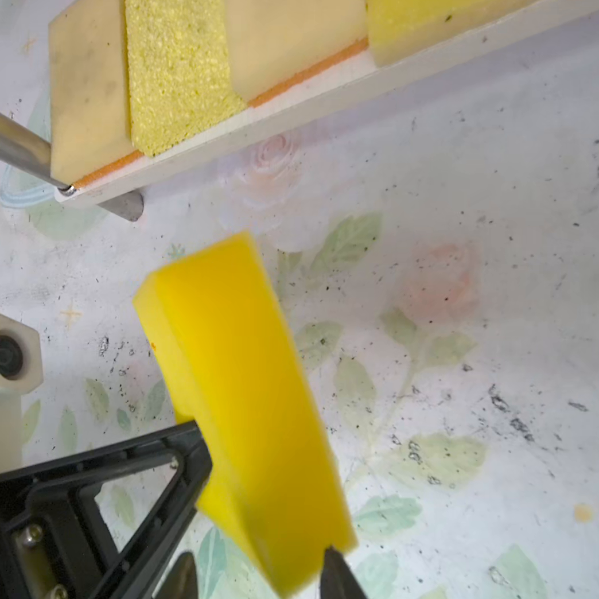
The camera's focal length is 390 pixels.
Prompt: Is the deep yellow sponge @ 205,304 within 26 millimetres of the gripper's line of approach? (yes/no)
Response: no

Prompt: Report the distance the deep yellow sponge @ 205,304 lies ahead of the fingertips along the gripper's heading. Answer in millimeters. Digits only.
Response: 40

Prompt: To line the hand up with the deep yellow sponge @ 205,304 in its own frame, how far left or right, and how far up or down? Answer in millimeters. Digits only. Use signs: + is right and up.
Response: [-16, 49]

